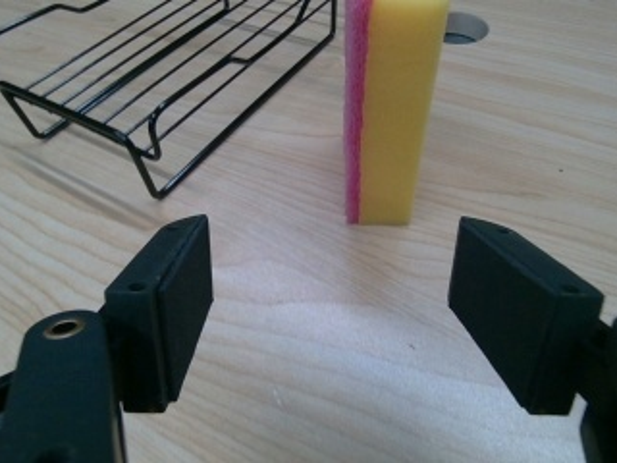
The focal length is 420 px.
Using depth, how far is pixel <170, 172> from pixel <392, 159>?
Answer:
5.3 inches
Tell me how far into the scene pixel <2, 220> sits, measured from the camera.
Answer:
8.9 inches
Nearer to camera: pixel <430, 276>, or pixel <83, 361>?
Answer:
pixel <83, 361>
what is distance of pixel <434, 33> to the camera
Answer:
5.1 inches
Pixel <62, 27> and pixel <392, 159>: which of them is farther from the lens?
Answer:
pixel <62, 27>
